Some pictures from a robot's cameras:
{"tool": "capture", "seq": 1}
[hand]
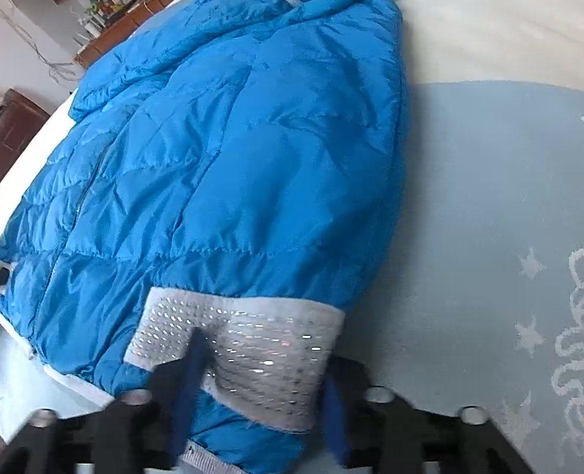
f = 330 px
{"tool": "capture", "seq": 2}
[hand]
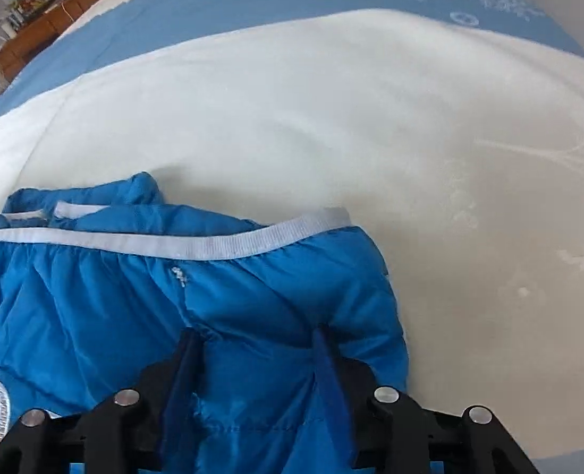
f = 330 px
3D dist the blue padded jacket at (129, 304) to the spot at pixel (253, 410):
2.7 inches.
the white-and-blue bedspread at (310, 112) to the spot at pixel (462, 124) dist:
4.0 inches.
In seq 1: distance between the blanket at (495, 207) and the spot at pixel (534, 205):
0.7 inches.
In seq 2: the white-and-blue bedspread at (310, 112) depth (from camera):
8.2 inches.
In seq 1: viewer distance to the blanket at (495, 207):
4.5 inches.
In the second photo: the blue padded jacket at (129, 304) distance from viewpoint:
4.9 inches.
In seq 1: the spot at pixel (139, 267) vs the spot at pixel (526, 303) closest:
The spot at pixel (526, 303).
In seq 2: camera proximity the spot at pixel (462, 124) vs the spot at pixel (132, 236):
The spot at pixel (132, 236).
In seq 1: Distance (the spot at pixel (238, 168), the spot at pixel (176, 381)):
3.6 inches.
